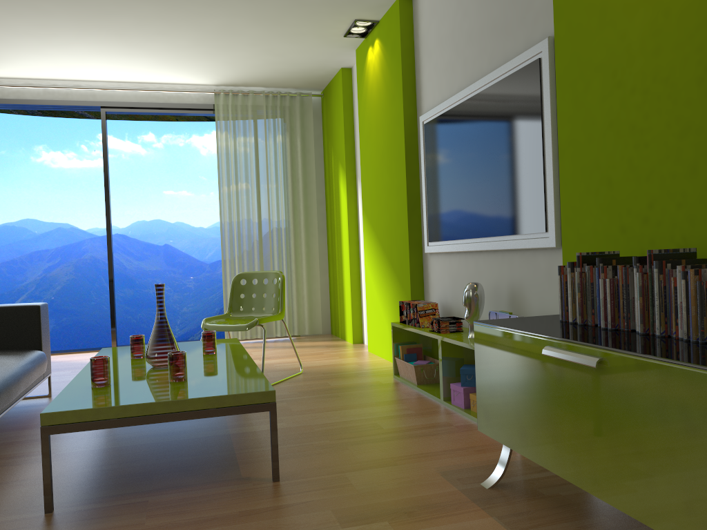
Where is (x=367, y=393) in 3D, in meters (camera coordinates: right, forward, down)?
(0.09, 3.72, 0.78)

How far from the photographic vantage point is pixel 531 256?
298 centimetres

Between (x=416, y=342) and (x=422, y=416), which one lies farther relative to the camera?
(x=416, y=342)

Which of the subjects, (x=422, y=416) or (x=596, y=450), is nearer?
(x=596, y=450)

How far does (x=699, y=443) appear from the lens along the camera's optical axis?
128 centimetres

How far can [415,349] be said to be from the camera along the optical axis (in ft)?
13.4

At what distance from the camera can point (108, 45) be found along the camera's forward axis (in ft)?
16.3

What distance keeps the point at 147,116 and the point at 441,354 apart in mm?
10405

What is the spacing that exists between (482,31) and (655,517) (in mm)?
2692

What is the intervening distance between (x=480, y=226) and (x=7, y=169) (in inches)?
411

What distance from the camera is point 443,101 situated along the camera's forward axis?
3.88m

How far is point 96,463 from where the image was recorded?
103 inches

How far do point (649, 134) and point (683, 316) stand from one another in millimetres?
747

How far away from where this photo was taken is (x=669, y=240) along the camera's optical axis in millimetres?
2000

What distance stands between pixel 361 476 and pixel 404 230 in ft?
7.62

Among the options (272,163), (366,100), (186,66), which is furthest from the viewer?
(272,163)

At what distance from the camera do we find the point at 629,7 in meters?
2.13

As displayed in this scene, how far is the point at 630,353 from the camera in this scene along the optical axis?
147cm

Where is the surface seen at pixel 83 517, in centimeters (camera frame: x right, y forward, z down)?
(-90, 205, 85)

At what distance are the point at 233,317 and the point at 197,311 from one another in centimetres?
813

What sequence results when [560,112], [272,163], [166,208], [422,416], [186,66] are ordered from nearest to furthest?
1. [560,112]
2. [422,416]
3. [186,66]
4. [272,163]
5. [166,208]

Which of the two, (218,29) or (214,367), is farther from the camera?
(218,29)

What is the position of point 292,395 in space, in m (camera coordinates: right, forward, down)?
(-0.37, 3.75, 0.80)
